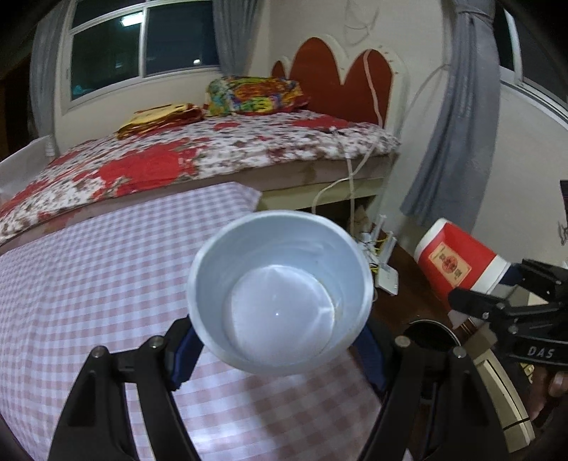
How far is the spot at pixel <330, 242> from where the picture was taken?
Depth: 11.7 cm.

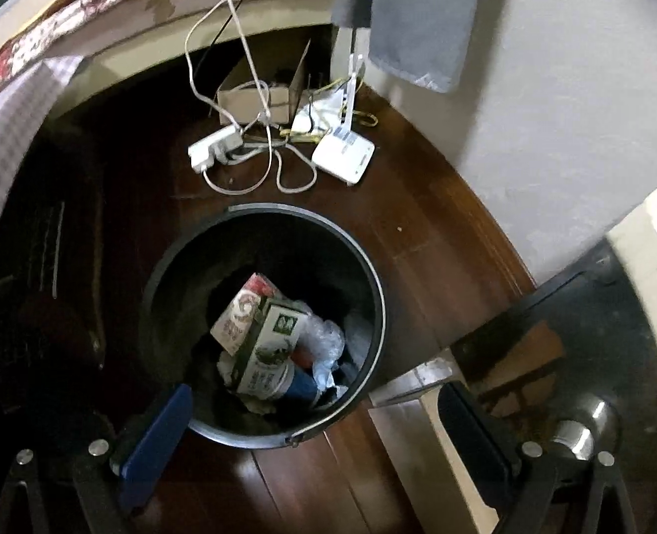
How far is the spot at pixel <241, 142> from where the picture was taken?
Depth: 67.6 cm.

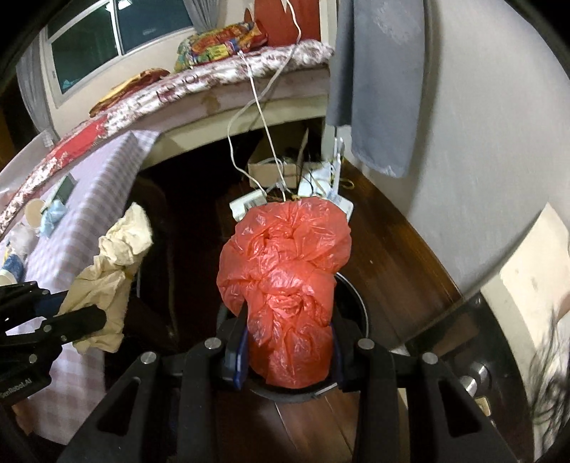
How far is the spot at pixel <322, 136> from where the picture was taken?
Depth: 86.2 cm.

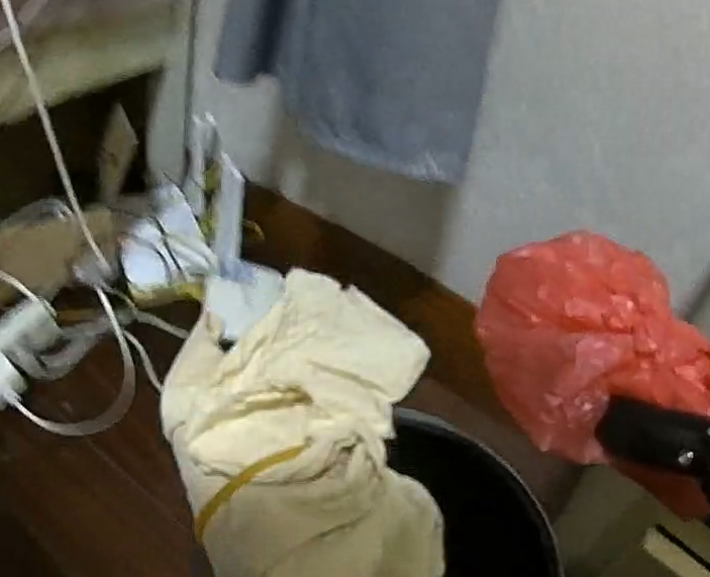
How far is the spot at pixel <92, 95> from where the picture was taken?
Depth: 88.2 cm.

